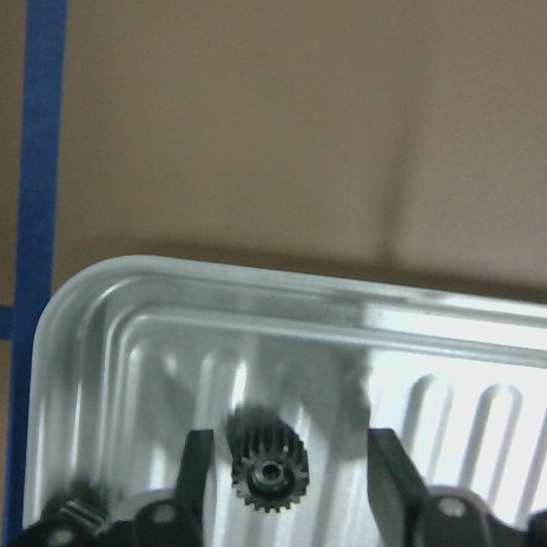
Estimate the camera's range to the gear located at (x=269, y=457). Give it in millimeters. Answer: ~150 mm
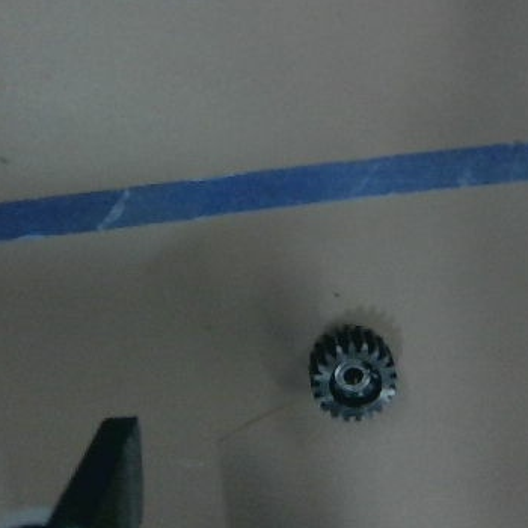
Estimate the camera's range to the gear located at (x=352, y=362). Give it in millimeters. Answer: ~186 mm
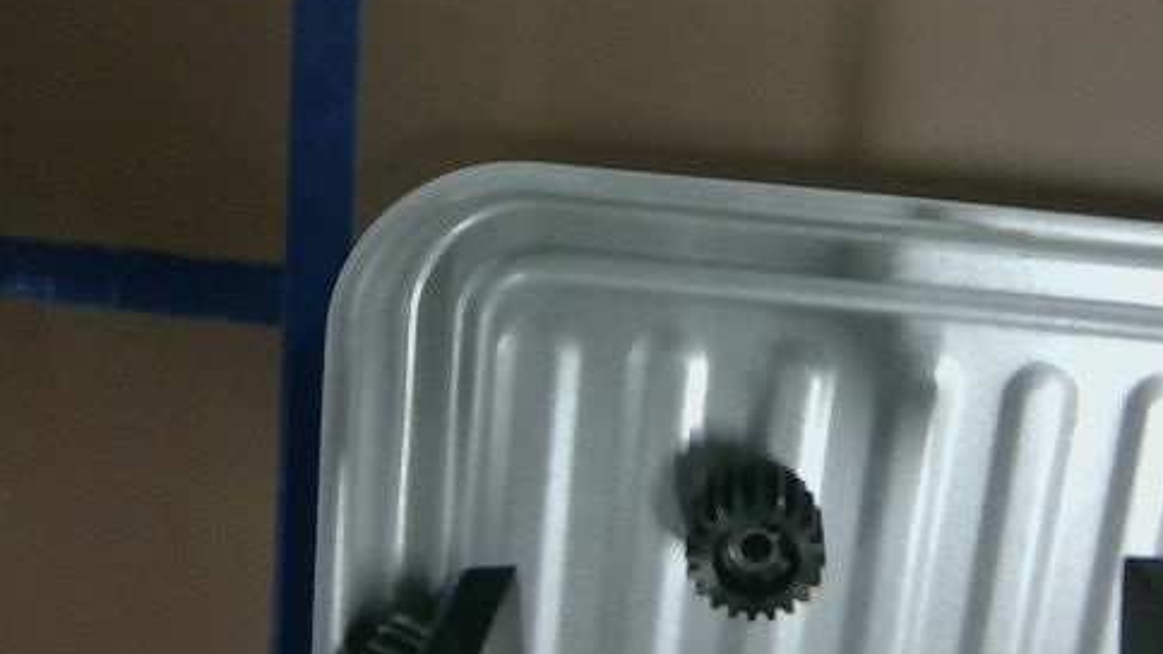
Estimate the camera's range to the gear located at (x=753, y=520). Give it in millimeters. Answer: ~172 mm
